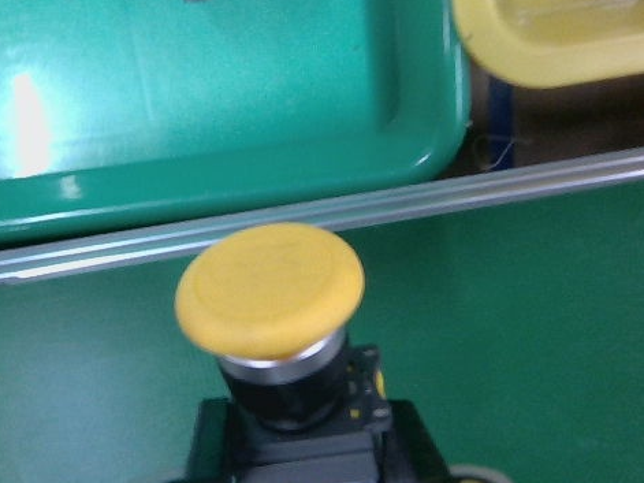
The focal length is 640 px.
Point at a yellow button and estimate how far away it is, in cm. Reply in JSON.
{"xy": [275, 288], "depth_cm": 13.0}
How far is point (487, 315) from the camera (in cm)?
22.2
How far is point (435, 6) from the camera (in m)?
0.233
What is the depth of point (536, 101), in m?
0.265
